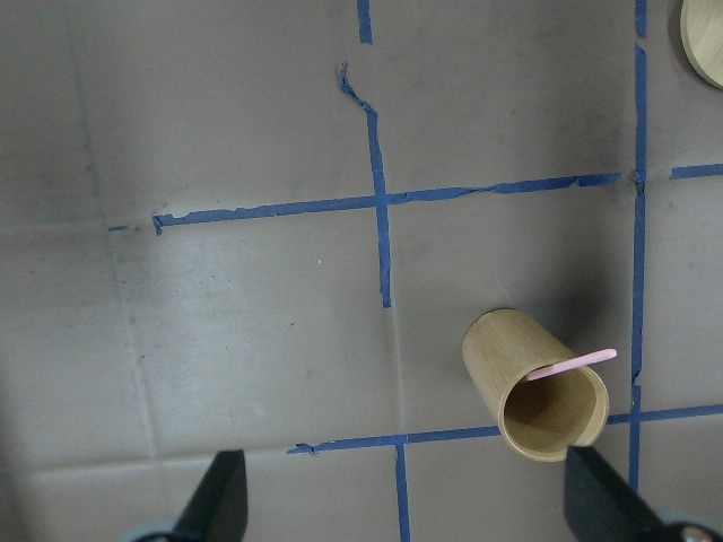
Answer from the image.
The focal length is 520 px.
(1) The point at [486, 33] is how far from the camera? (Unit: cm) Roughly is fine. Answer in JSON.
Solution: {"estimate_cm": 45}
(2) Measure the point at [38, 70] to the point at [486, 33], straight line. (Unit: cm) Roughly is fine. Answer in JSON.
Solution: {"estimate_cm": 39}
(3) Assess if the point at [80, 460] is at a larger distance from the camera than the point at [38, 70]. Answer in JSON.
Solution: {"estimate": true}
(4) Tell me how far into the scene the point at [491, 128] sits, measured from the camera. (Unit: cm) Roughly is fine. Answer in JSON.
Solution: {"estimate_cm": 46}
